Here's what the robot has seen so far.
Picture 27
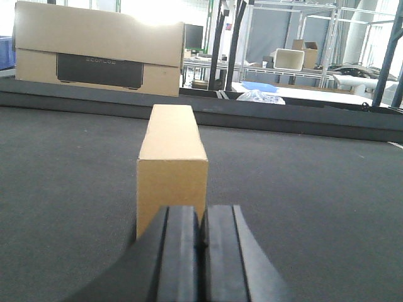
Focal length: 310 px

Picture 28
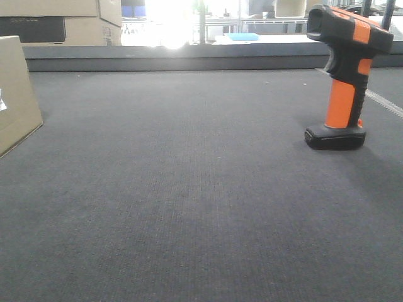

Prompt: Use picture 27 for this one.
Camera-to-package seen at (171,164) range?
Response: 228 mm

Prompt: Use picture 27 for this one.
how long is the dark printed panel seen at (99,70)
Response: 247 mm

